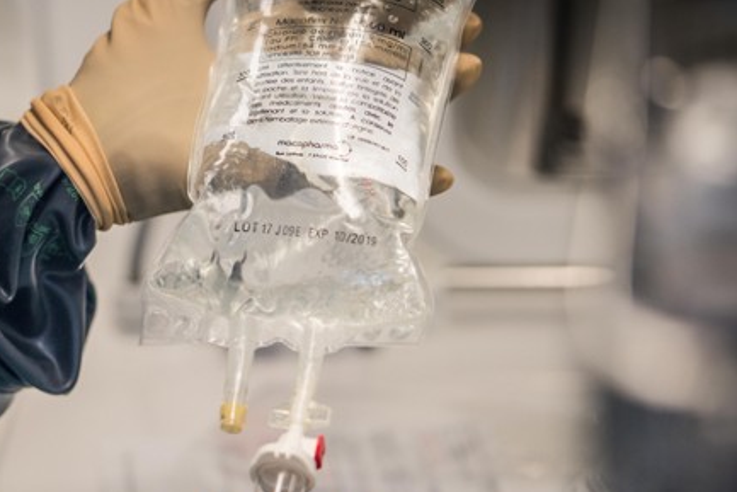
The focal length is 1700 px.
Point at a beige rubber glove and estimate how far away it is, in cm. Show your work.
Position in the image: (157, 87)
Endpoints: (58, 162), (474, 16)
Apparent size = √((474 − 58)² + (162 − 16)²) = 441 px
Actual size ≈ 20.5 cm
Depth = focal length × actual size ÷ apparent size = 1700 × 20.5 ÷ 441 = 79.0 cm
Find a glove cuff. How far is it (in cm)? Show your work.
Position in the image: (77, 152)
Endpoints: (43, 94), (119, 223)
Apparent size = √((119 − 43)² + (223 − 94)²) = 150 px
Actual size ≈ 6.9 cm
Depth = focal length × actual size ÷ apparent size = 1700 × 6.9 ÷ 150 = 78.2 cm
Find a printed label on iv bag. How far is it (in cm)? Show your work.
Position in the image: (334, 102)
Endpoints: (244, 74), (422, 135)
Apparent size = √((422 − 244)² + (135 − 74)²) = 188 px
Actual size ≈ 8.3 cm
Depth = focal length × actual size ÷ apparent size = 1700 × 8.3 ÷ 188 = 75.1 cm
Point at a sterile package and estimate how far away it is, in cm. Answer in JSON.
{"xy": [317, 147], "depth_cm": 73.8}
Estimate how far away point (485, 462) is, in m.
0.967
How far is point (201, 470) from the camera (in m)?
0.982
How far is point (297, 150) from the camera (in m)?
0.741
